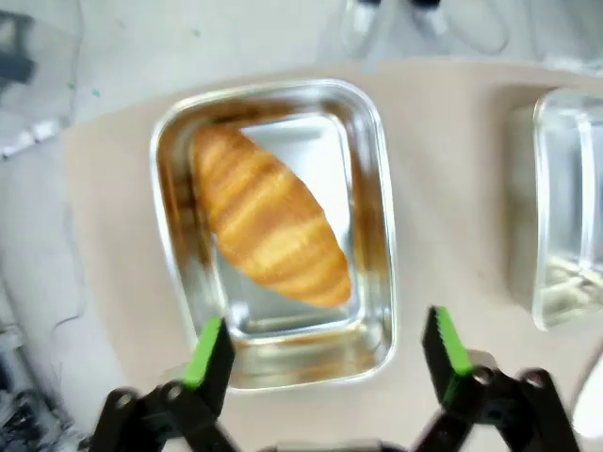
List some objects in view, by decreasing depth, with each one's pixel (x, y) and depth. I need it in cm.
- silver metal tray: [555, 185]; 23.6 cm
- silver metal tray: [330, 133]; 22.3 cm
- brown croissant: [264, 219]; 19.6 cm

